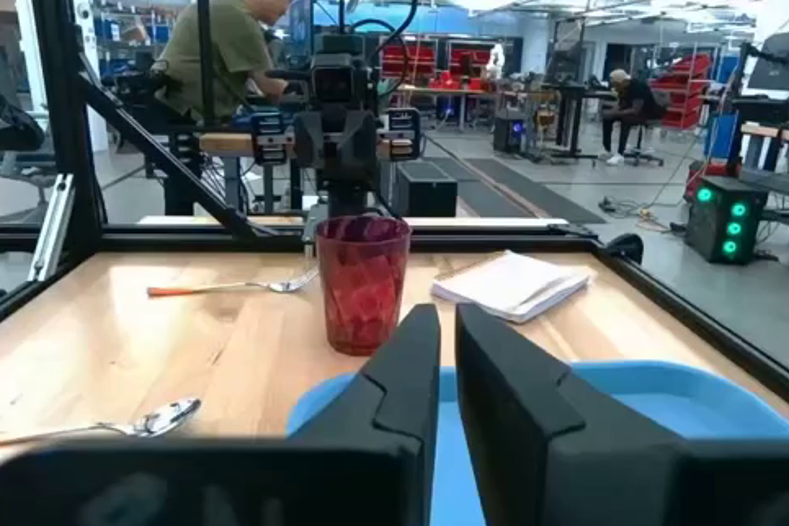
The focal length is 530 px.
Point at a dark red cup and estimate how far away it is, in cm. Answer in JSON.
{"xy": [356, 288], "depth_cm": 48.3}
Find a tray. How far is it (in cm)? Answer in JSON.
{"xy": [704, 407], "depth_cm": 41.3}
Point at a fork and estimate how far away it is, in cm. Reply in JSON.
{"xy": [280, 288], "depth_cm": 63.1}
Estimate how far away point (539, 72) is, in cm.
523.5
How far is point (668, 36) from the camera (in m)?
5.063
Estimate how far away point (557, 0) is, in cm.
508.4
